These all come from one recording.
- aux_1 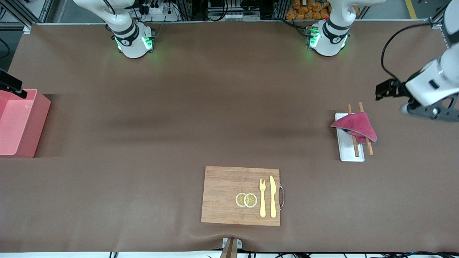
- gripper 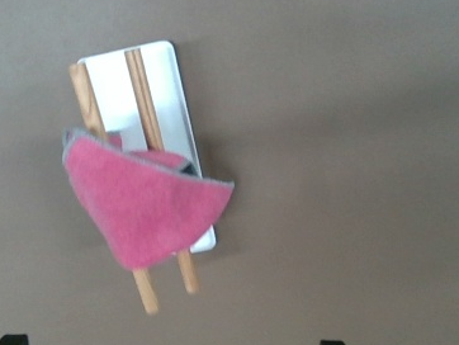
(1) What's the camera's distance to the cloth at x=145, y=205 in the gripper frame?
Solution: 425 mm
